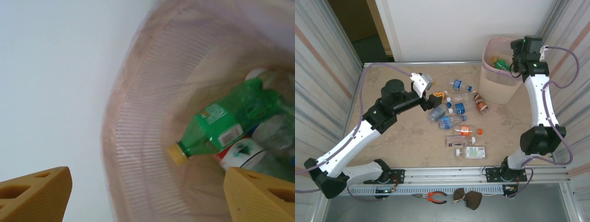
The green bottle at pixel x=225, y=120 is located 17 cm from the end effector's fingertips.
